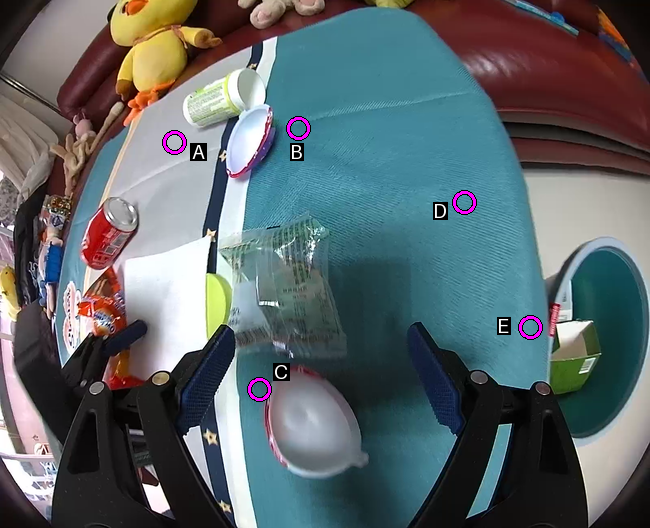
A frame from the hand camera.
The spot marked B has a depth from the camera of 20.3 centimetres.
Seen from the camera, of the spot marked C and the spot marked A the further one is the spot marked A.
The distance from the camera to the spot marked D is 13.9 centimetres.
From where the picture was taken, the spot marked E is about 10.9 centimetres away.
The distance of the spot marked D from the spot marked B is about 15.4 centimetres.
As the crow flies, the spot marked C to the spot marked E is 18.7 centimetres.
